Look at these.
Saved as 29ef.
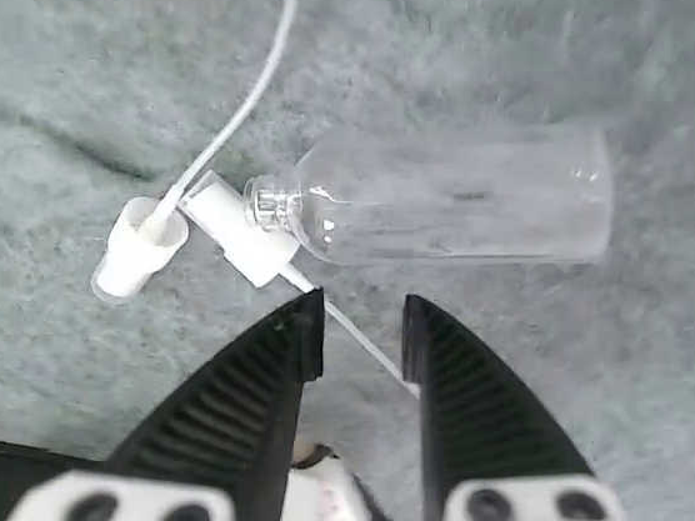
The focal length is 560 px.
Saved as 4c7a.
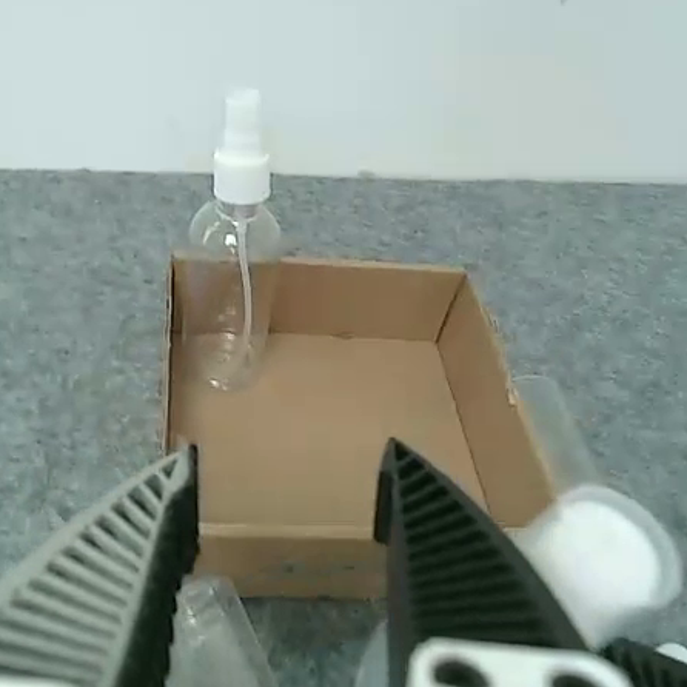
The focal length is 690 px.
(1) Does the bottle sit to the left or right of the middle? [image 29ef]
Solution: Right
